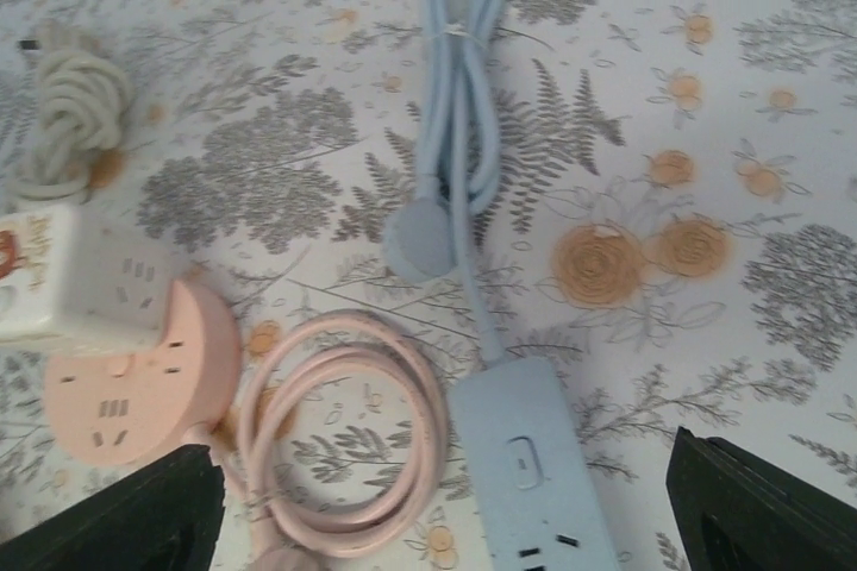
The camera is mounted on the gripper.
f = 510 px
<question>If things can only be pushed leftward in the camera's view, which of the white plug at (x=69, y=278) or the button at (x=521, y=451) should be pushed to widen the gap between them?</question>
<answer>the white plug</answer>
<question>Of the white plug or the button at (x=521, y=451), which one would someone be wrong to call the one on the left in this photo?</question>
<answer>the button</answer>
